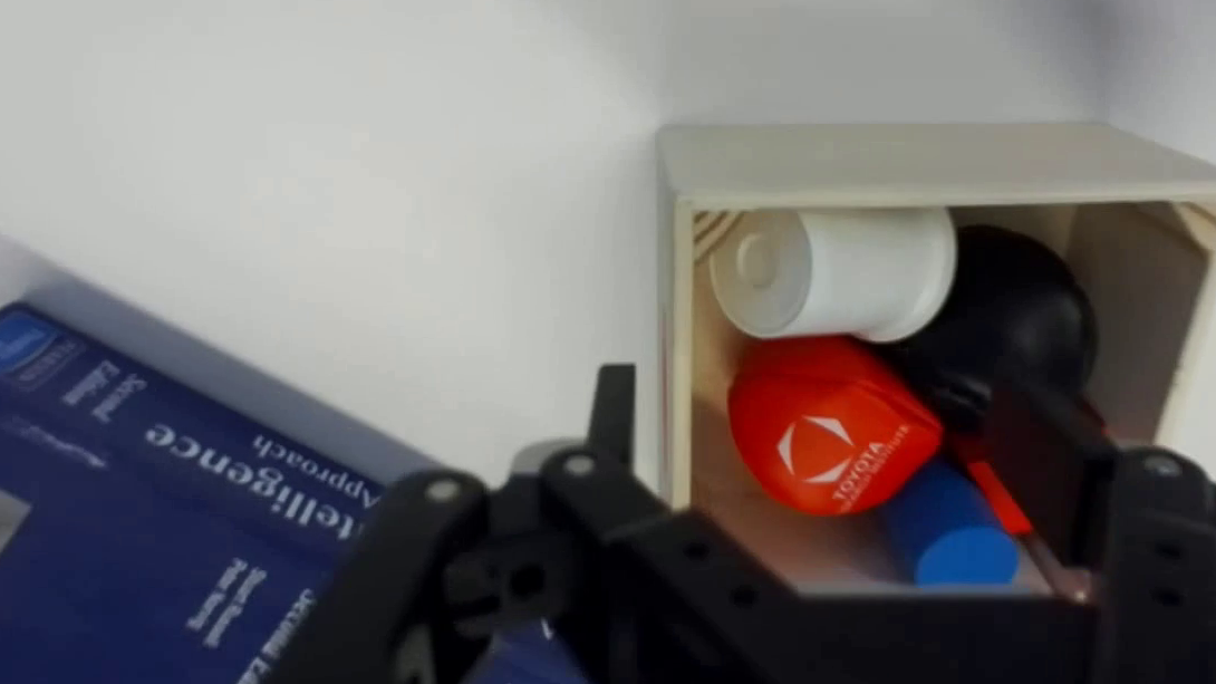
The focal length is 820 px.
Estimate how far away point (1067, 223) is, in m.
0.24
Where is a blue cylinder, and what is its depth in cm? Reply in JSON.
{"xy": [954, 549], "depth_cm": 22.1}
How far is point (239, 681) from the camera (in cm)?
21.1
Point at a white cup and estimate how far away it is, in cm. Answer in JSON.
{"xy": [816, 270], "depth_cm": 20.0}
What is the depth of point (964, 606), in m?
0.09
